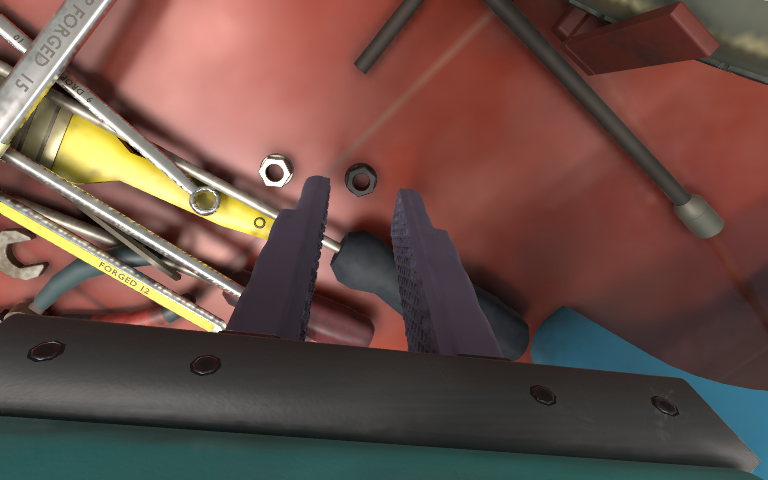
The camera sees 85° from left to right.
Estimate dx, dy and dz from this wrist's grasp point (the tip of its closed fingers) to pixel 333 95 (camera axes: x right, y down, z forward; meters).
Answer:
(-0.016, -0.059, 0.016)

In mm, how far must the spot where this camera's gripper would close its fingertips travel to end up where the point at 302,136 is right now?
56

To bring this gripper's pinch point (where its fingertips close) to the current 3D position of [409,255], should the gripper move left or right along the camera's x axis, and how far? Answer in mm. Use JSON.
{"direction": "right", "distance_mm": 20}

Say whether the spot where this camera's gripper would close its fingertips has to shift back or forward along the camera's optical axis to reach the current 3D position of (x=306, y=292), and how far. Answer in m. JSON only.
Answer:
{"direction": "back", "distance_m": 0.095}

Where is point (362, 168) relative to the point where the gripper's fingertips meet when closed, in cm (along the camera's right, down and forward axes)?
(-0.1, -2.2, 2.1)

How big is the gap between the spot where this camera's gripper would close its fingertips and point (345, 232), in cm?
4.5

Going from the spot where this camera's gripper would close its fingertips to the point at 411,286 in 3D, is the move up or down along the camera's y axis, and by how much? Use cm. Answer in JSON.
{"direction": "down", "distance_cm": 3.2}

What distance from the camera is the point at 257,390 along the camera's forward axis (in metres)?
0.066

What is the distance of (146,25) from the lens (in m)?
0.206

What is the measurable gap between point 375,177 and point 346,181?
0.058 ft

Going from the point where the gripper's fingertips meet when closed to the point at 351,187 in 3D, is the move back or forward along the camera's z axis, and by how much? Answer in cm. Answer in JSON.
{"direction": "forward", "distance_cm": 2.4}

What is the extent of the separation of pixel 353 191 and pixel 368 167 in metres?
0.016

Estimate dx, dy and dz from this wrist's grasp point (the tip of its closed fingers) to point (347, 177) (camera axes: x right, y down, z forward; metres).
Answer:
(-0.009, -0.018, 0.029)

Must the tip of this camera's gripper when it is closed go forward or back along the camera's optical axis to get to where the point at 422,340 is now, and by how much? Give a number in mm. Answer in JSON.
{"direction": "back", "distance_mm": 90}

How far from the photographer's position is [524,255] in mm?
262

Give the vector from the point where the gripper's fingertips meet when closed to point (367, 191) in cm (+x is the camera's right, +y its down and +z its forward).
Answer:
(0.2, -1.0, 2.5)

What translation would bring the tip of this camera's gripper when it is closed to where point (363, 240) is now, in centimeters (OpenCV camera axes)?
(0.0, 1.7, 1.8)

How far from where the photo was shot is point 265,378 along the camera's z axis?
69 mm

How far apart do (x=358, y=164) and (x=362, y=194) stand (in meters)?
0.017

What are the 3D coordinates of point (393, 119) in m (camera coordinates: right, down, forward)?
(0.005, -0.065, 0.229)
